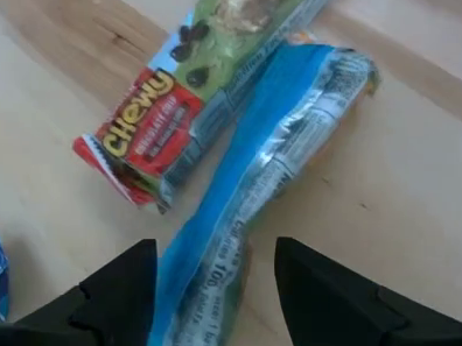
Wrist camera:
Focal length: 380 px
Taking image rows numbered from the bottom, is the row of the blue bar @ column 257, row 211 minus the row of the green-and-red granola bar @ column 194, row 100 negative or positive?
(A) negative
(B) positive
A
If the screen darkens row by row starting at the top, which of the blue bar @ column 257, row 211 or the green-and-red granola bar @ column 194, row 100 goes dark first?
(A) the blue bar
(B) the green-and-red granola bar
B
